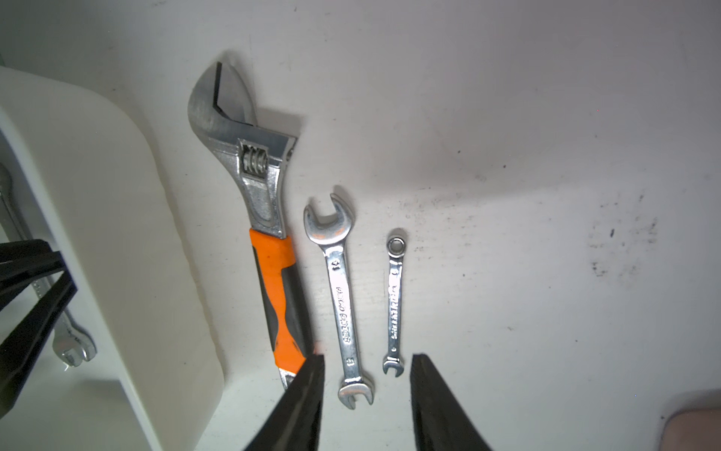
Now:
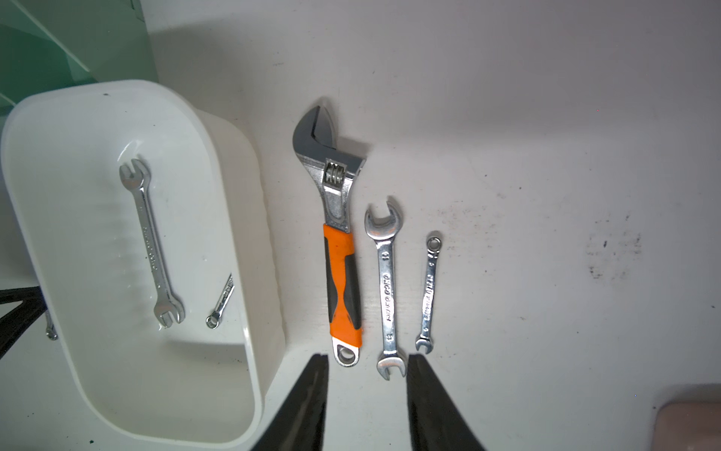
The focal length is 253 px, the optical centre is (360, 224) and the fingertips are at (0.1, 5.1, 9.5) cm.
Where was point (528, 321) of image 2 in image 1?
[518, 331]
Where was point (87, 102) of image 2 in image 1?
out of view
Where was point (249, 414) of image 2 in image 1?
out of view
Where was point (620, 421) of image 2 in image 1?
[623, 434]
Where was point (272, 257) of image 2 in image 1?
[190, 273]
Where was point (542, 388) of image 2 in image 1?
[533, 404]
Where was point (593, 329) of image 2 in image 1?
[594, 336]
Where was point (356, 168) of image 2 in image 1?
[282, 151]
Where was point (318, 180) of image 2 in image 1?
[233, 170]
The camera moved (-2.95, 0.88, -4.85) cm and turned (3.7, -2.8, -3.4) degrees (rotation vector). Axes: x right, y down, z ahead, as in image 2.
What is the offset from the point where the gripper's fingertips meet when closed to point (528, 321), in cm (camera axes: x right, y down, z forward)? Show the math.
Same point in image 1: (518, 331)
Lens distortion: small
With the camera's turn undone = (518, 331) rotated by (-3.7, 2.8, 3.4) degrees = (534, 365)
Disparity in y = 365 - 321 = 44 px
Pixels from centre = 365 - 224 = 141 px
Depth = (focal length * move down - pixels from centre * move ahead) / disparity = (253 * 0.88 - 141 * (-4.85)) / 44 = (222.64 - (-683.85)) / 44 = 906.49 / 44 = 20.6 cm
Right of the camera ≈ 13.7 cm
Down from the camera ≈ 7.3 cm
Offset = (right, down, depth) - fingertips = (13.7, 7.3, 20.6) - (0.1, 5.1, 9.5) = (13.6, 2.2, 11.1) cm
Between the fingers? no
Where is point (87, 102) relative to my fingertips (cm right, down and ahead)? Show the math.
Same point in image 1: out of view, so can't triangulate
Depth by eye ≈ 16.8 cm
Right of the camera ≈ -18.3 cm
Down from the camera ≈ -7.6 cm
Offset = (right, down, depth) - fingertips = (-18.3, -7.6, 16.8) - (0.1, 5.1, 9.5) = (-18.4, -12.7, 7.3) cm
Between the fingers? no
